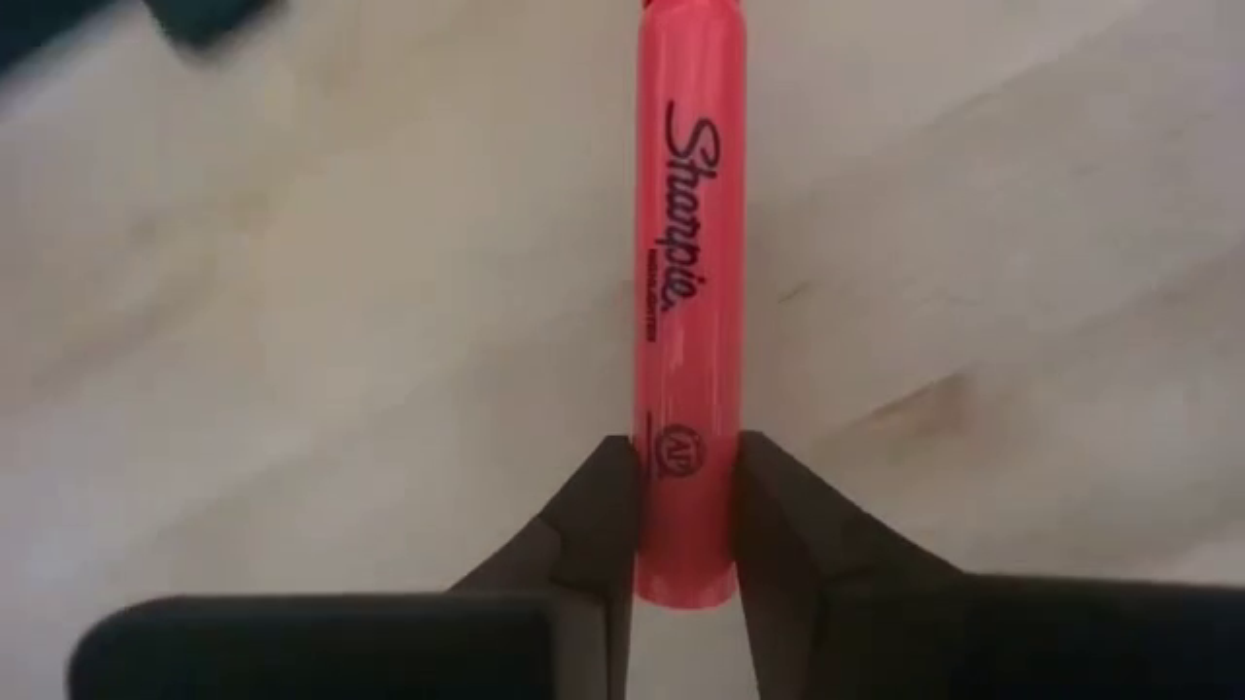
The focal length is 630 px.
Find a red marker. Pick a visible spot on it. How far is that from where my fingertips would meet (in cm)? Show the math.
Where the fingertips would meet: at (678, 461), depth ≈ 10.9 cm
Red marker: at (689, 174), depth ≈ 9.1 cm
Ahead = object depth − fingertip depth = 9.1 − 10.9 = -1.8 cm
Right of the fingertips ≈ 0.0 cm
Down from the fingertips ≈ -4.4 cm
Straight-line distance = √(ahead² + right² + down²) = √((-1.8)² + 0.0² + (-4.4)²) = 4.8 cm
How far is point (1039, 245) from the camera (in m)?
0.117
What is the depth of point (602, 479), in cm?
8.5
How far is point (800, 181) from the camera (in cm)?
12.1
